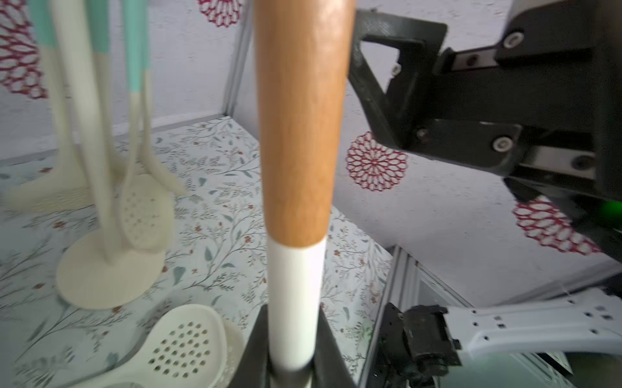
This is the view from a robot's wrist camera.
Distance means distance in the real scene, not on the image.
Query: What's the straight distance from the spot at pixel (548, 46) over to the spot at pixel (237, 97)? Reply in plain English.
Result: I get 79.9 cm.
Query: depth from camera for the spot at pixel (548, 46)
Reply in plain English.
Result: Estimated at 9.1 cm.
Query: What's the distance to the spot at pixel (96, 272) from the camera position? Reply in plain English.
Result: Approximately 33.3 cm.
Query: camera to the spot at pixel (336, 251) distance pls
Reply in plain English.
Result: The spot at pixel (336, 251) sits about 57.6 cm away.
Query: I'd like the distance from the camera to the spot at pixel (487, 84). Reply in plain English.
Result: Close to 10.6 cm.
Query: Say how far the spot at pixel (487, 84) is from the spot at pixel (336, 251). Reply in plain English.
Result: Roughly 51.0 cm.
